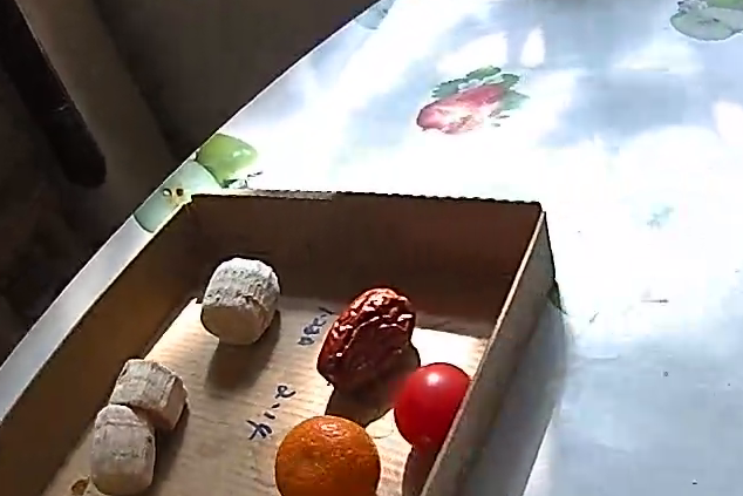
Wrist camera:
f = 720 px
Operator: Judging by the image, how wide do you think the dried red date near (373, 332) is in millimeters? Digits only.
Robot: 28
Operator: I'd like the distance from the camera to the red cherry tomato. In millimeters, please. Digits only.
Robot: 241
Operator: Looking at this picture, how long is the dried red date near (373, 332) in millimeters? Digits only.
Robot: 44
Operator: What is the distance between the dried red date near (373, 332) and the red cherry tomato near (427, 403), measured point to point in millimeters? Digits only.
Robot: 46
